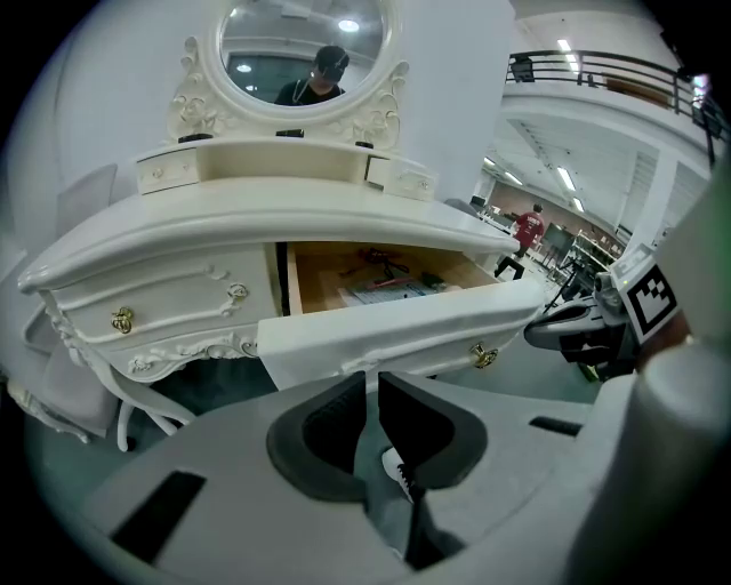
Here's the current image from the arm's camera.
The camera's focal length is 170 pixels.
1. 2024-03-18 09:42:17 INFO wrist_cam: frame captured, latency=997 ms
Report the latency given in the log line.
The latency in the log line is 997 ms.
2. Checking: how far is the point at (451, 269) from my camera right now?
The point at (451, 269) has a depth from the camera of 32.9 centimetres.
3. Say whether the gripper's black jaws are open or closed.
The gripper is slightly open, with a narrow gap between its jaws.
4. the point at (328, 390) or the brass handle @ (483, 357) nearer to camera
Between the point at (328, 390) and the brass handle @ (483, 357), the one more in the foreground is the point at (328, 390).
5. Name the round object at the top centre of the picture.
It is a mirror in a white, ornate frame.
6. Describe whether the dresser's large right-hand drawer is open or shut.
The large right-hand drawer is open.
